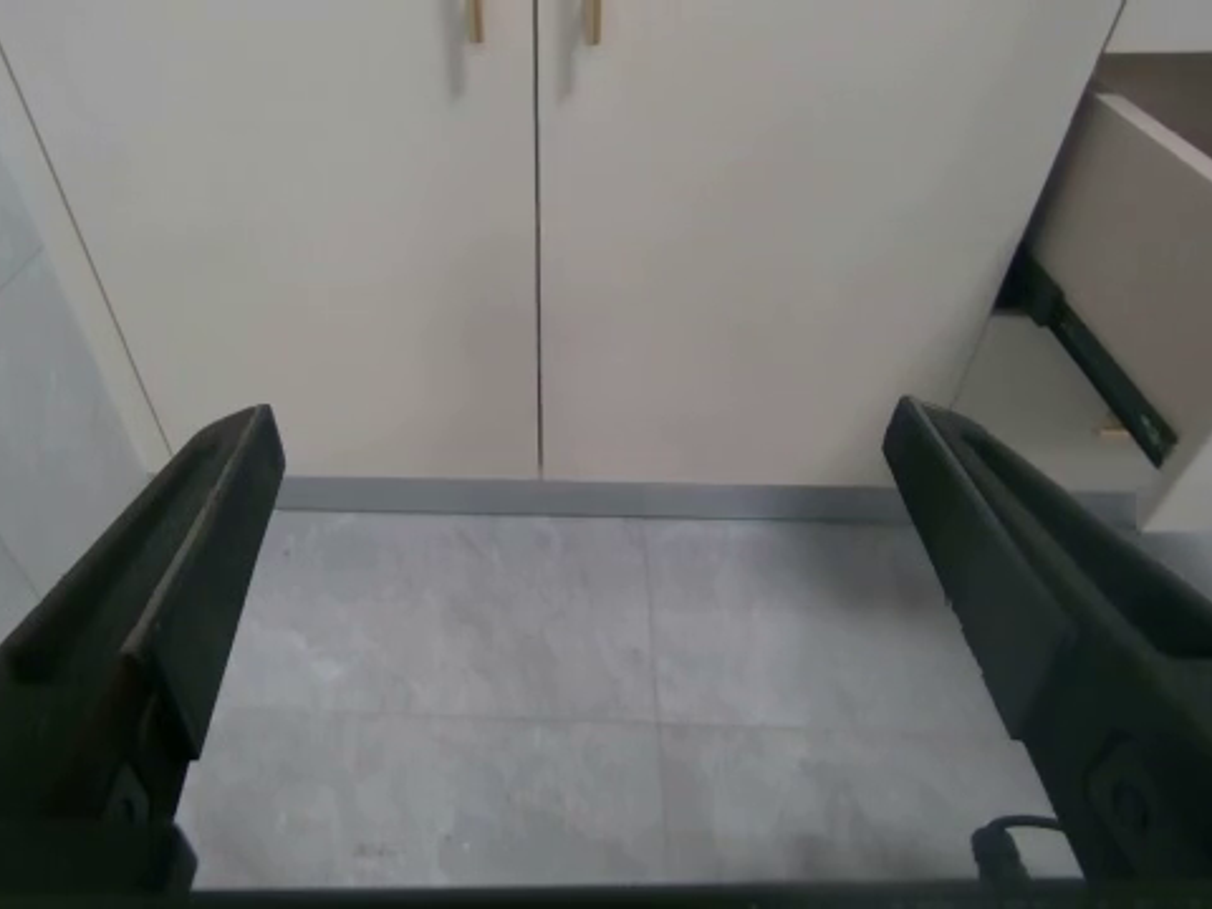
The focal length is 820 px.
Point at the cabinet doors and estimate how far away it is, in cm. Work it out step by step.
Position in the image: (521, 228)
Endpoints: (77, 238), (536, 238)
Span in pixels = 536 - 77 = 459 px
True span ≈ 36.6 cm
Depth = focal length * true span / span in pixels = 820 * 36.6 / 459 = 65.4 cm
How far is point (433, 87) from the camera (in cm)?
55.8
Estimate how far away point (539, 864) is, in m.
0.67
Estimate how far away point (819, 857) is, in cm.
66.5
